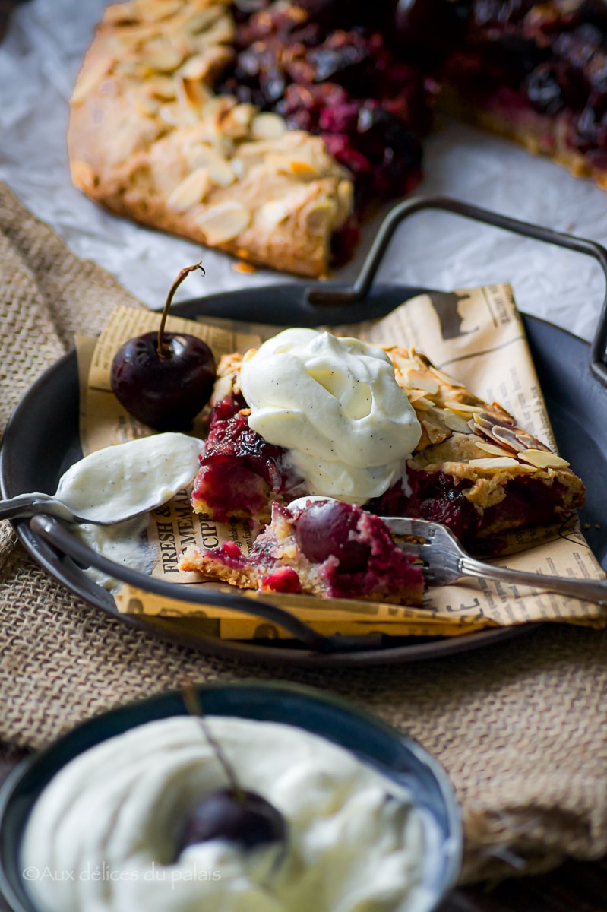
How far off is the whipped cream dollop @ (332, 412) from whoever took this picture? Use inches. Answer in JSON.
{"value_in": 12.6}
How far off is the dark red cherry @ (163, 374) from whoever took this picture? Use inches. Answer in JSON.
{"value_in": 14.0}
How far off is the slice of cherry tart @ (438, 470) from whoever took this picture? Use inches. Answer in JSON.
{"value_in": 13.1}
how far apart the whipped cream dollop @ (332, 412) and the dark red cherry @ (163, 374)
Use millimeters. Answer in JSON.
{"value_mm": 56}
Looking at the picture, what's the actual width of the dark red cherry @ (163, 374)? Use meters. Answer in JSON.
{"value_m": 0.027}
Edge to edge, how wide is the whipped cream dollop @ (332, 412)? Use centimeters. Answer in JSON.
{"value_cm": 4.7}
